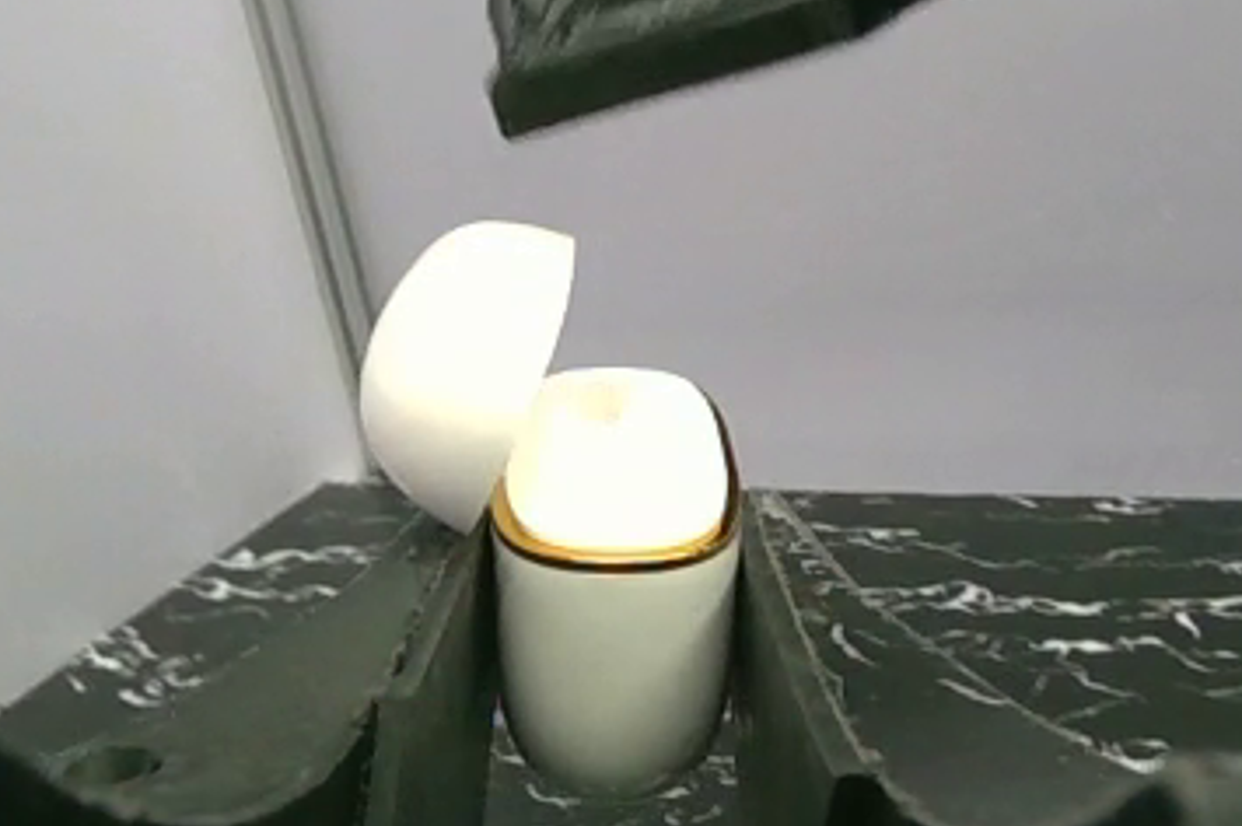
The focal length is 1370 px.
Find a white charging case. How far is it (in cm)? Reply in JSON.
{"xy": [603, 474], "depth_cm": 12.2}
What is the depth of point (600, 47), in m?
0.184
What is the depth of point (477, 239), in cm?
12.8
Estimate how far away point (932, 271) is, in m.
0.836
